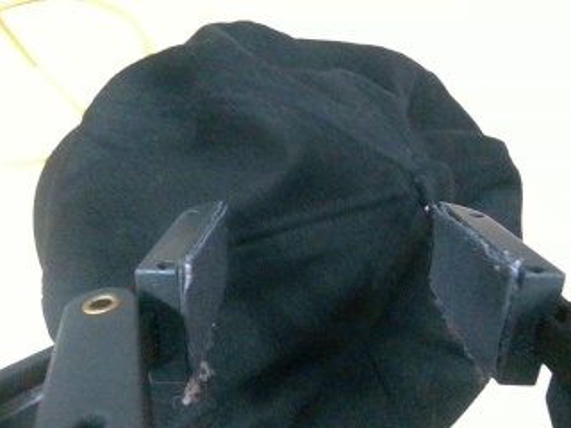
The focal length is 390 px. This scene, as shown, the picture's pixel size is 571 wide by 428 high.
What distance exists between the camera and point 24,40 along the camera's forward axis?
30.0cm

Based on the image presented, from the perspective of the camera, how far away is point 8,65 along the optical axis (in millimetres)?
291

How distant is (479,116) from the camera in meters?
0.287

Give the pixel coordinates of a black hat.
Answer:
[270, 179]

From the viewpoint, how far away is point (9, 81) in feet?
0.934

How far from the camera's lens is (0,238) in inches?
9.34

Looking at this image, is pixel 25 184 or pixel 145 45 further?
pixel 145 45

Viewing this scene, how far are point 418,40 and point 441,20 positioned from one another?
0.111 ft

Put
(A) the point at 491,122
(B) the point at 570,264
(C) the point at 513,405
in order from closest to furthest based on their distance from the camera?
(C) the point at 513,405 → (B) the point at 570,264 → (A) the point at 491,122

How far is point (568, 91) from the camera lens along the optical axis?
302 millimetres

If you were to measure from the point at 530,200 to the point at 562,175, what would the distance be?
0.035 m

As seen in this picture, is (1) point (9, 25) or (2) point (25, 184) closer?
(2) point (25, 184)

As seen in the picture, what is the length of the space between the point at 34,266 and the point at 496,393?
0.276 m

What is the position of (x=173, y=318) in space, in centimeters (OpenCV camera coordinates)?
(-2.2, 2.0, 7.5)

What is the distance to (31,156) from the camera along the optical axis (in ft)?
0.853

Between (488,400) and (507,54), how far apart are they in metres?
0.266

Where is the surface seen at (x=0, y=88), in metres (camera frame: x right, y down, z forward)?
(-0.207, -0.092, 0.282)

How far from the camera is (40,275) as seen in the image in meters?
0.229
